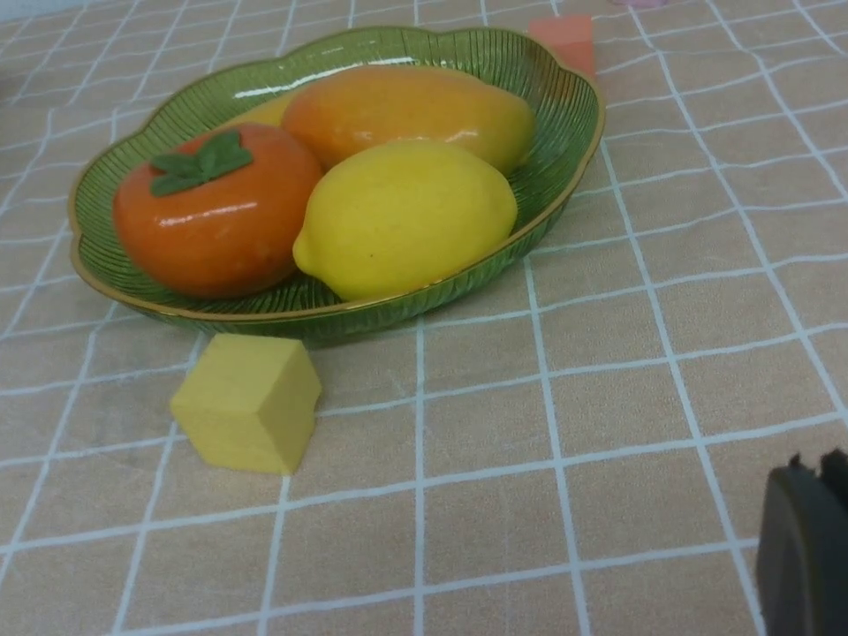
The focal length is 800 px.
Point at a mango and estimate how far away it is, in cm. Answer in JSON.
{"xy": [415, 110], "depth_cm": 34.2}
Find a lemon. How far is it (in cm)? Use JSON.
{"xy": [405, 218], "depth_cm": 28.4}
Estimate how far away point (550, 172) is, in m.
0.364
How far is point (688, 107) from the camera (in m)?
0.419
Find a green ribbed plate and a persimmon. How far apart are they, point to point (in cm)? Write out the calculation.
Green ribbed plate: pixel (565, 114), depth ≈ 37.8 cm
Persimmon: pixel (213, 213), depth ≈ 30.9 cm
Difference across the image ≈ 15.2 cm
Depth difference = 37.8 − 30.9 = 6.9 cm
Distance = √(difference across the image² + depth difference²) = √(15.2² + 6.9²) = 16.7 cm
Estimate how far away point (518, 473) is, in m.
0.265
